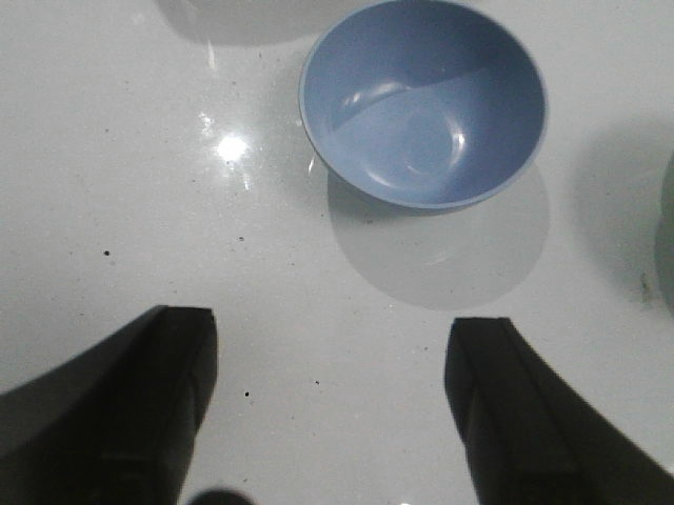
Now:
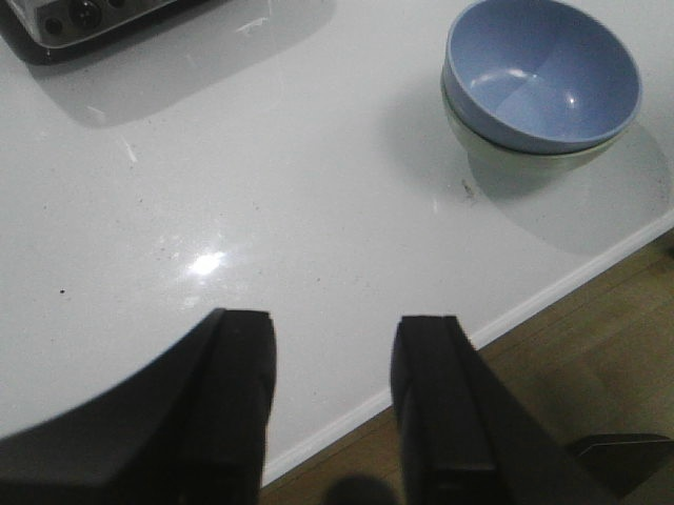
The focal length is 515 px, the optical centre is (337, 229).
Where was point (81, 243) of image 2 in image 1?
[143, 195]
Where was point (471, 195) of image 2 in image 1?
[646, 296]
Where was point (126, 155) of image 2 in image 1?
[222, 90]
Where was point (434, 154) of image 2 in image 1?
[613, 222]
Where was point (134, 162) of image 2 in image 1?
[229, 104]
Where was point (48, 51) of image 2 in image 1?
out of view
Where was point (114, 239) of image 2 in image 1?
[184, 203]
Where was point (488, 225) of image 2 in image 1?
[658, 347]
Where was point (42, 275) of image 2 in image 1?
[87, 221]
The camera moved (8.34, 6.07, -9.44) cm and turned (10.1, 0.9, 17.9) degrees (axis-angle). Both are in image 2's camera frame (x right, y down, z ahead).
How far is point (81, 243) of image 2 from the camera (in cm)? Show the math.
Same point in image 1: (143, 195)
Lens distortion: small
Without the rotation = (143, 195) rotated by (-10.1, -0.9, -17.9) degrees = (144, 349)
Parallax in y = 349 - 243 = 106 px
Pixels from centre = 349 - 229 = 120 px
Depth = (focal length * move down - pixels from centre * move ahead) / parallax = (515 * 6.07 - 120 * (-9.44)) / 106 = (3126.05 - (-1132.8)) / 106 = 4258.85 / 106 = 40.2 cm
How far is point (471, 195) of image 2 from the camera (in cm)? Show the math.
Same point in image 1: (646, 296)
Lens distortion: small
Without the rotation = (646, 296) rotated by (-10.1, -0.9, -17.9) degrees = (662, 288)
Parallax in x = 662 - 471 = 191 px
Pixels from centre = 662 - 337 = 325 px
Depth = (focal length * move right - pixels from centre * move ahead) / parallax = (515 * 8.34 - 325 * (-9.44)) / 191 = (4295.1 - (-3068)) / 191 = 7363.1 / 191 = 38.6 cm
